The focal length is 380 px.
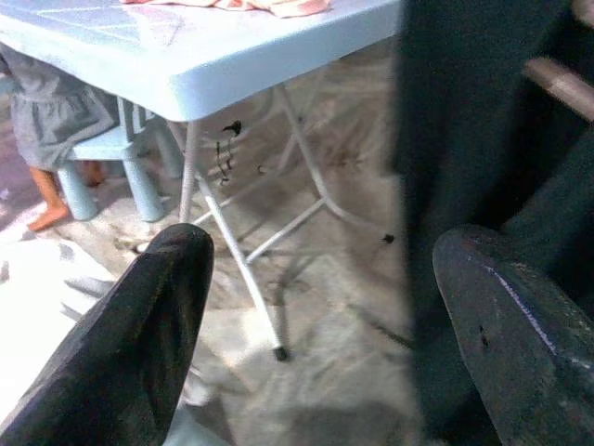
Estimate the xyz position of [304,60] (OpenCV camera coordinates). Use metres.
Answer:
(0.004, -0.152, 0.357)

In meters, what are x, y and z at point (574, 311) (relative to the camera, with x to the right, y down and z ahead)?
(0.045, 0.015, 0.061)

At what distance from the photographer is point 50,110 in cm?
108.5

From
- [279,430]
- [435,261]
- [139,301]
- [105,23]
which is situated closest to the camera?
[139,301]

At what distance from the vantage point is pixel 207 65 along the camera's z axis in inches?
11.73

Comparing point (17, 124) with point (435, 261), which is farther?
point (17, 124)

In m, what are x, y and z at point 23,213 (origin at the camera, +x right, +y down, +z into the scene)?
(-1.013, -0.028, 1.376)

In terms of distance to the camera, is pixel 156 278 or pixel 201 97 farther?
pixel 201 97

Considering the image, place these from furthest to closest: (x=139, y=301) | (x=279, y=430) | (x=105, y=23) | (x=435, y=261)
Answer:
(x=279, y=430) > (x=105, y=23) > (x=435, y=261) > (x=139, y=301)

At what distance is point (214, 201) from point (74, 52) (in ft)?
1.624

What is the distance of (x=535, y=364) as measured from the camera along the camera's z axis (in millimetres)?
60

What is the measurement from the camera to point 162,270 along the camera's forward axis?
7.1cm

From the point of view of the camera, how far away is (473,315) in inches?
3.10

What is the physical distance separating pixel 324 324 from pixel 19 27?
81.8 cm

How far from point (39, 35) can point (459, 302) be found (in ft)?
1.736

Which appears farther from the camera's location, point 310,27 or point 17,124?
point 17,124

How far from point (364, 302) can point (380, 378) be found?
0.665 feet

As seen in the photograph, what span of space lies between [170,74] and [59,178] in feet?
3.743

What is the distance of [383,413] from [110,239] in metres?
0.985

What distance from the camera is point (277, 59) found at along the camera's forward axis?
337 millimetres

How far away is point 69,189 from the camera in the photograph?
1.230 m

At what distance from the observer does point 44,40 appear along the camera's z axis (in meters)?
0.423

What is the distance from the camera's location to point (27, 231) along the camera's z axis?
1298 mm
